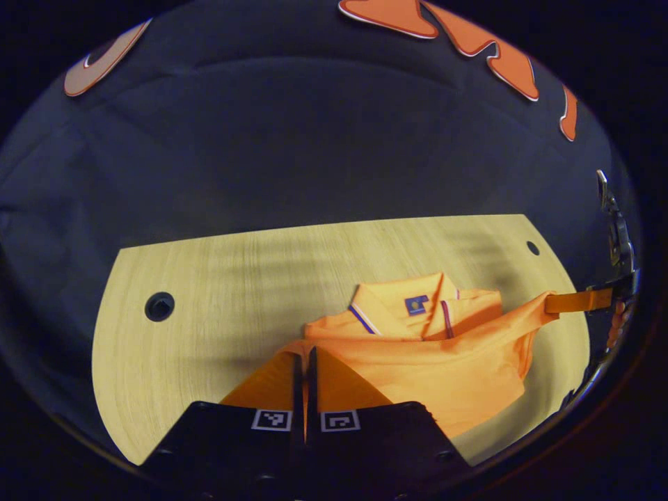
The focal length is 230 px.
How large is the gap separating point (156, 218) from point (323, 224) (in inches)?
11.58

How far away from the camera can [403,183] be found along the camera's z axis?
340mm

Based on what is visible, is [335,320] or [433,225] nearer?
[335,320]

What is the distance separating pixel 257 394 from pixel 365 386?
5.2 cm

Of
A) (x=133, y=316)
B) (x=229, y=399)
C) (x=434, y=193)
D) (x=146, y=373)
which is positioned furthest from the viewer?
(x=434, y=193)

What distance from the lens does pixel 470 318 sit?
0.273m

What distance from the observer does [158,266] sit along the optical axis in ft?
1.024

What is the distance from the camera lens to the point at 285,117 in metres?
0.216

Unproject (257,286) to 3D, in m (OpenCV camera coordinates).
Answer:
(-0.116, 0.062, 0.319)

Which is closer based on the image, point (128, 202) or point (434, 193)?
point (128, 202)

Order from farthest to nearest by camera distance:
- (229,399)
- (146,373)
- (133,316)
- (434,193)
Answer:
(434,193), (133,316), (146,373), (229,399)

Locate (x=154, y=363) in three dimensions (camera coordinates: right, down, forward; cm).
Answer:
(-25.4, 19.0, 20.4)

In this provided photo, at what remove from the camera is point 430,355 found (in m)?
0.223

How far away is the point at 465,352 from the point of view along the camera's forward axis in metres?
0.222

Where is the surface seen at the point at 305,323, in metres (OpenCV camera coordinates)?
(-0.037, 0.112, 0.283)

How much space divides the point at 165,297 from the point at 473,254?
0.579 metres

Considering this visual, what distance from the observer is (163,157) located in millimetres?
202

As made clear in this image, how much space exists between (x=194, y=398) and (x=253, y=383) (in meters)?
0.228

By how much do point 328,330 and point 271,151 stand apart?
0.884ft

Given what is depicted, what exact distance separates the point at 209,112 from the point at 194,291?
0.297 metres

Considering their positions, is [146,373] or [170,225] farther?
[170,225]

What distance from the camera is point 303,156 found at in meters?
0.270

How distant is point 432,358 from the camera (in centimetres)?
22.1
